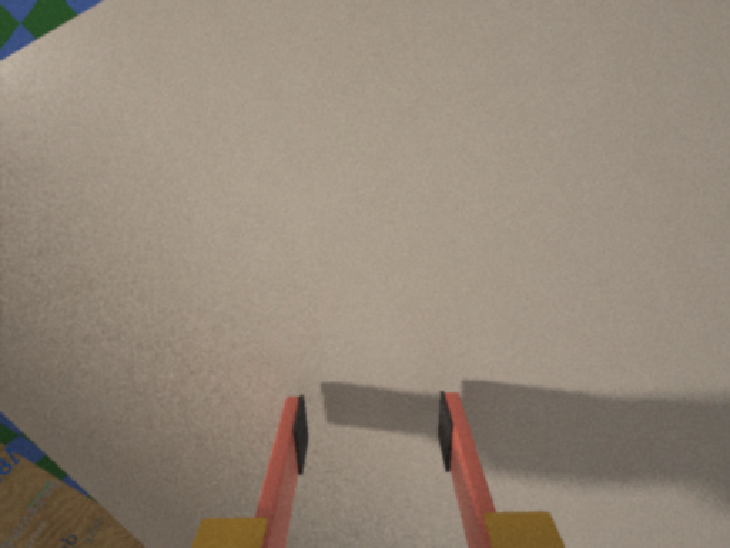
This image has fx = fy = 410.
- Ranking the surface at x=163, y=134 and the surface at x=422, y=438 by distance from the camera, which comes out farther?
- The surface at x=422, y=438
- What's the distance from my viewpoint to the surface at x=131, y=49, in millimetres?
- 92 mm
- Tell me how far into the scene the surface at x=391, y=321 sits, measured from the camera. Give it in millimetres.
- 123 mm
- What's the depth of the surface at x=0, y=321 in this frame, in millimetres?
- 125 mm
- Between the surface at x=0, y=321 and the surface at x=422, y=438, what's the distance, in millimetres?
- 141 mm
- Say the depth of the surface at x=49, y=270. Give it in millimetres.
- 117 mm
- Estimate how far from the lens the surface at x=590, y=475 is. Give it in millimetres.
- 151 mm
